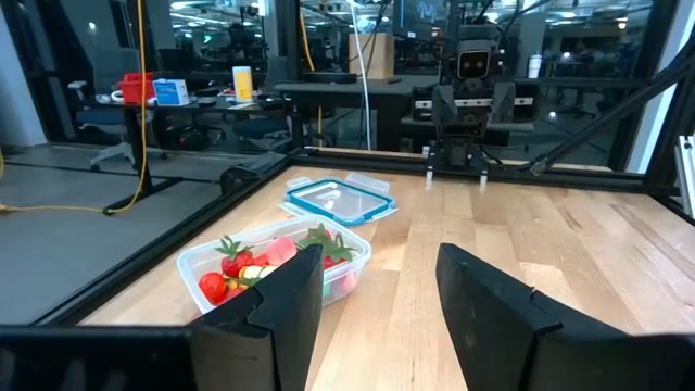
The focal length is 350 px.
Q1. What horizontal-and-vertical displacement aligns the gripper with the small red fruit @ (213, 284)? (in centimeters) Number only. Use signs: + is left and down.
A1. [13.6, 12.6]

Q2. How far must the jaws travel forward to reach the level of the small red fruit @ (213, 284)? (in centimeters) Number only.
A2. 17.6

